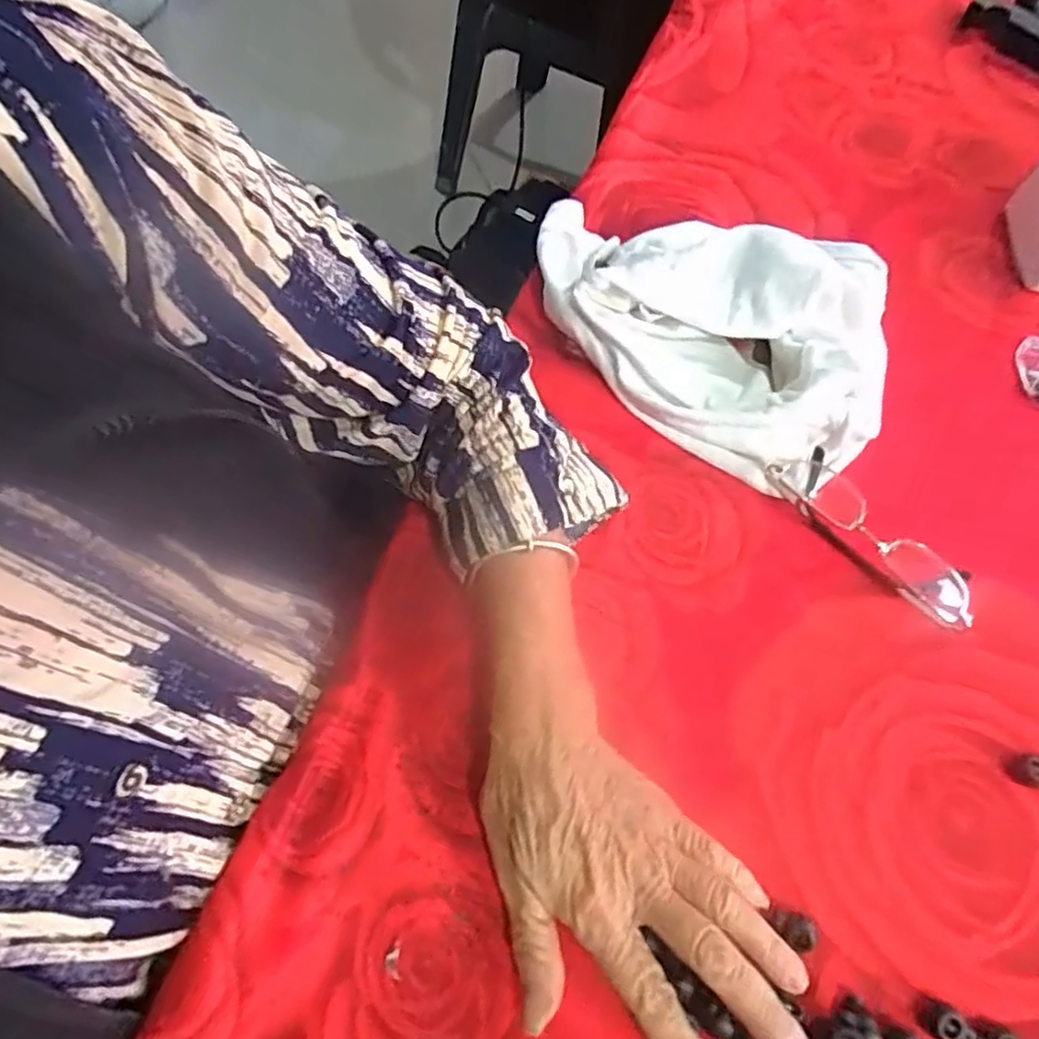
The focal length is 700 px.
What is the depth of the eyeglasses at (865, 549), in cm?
40.3
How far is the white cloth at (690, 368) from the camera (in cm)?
44.5
